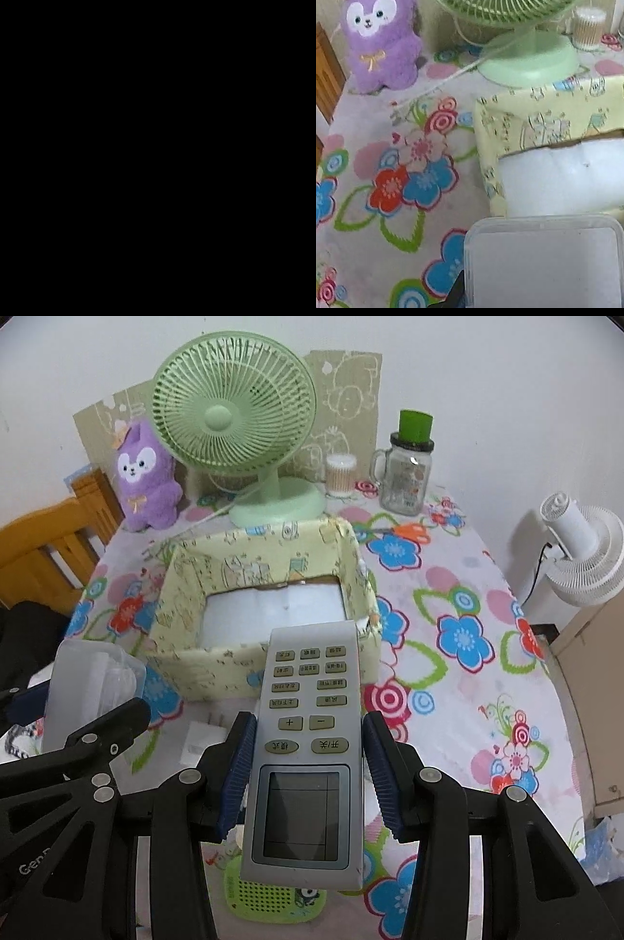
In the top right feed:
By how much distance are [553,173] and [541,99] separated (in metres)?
0.088

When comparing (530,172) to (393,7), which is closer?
(530,172)

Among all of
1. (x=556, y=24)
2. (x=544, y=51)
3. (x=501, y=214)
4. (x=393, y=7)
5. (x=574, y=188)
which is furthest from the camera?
(x=556, y=24)

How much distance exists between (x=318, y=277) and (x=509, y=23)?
0.389 m

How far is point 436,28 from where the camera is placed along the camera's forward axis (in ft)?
1.748

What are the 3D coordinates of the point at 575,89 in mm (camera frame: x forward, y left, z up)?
(285, -104, 69)

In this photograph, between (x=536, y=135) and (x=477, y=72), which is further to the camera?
(x=477, y=72)

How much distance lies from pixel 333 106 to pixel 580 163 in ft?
1.625

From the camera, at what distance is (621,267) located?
0.273ft

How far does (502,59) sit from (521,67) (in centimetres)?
3.8

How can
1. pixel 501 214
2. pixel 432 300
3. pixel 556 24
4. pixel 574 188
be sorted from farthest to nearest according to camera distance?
pixel 556 24 > pixel 574 188 > pixel 432 300 > pixel 501 214

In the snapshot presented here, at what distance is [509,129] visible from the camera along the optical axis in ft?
1.025

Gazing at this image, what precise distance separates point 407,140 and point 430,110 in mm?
63

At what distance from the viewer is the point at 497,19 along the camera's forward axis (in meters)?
0.353

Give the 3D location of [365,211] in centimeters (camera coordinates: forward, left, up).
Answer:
(34.7, 13.2, -6.5)

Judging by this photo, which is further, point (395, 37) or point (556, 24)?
point (556, 24)

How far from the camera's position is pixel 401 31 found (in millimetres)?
443

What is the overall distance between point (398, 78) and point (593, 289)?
46.6 cm

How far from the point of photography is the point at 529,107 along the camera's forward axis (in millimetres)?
292

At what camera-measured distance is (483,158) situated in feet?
0.787

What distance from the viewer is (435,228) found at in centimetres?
31.4

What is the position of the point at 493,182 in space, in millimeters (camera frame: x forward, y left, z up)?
(221, -17, -21)

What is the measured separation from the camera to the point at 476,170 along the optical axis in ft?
1.162
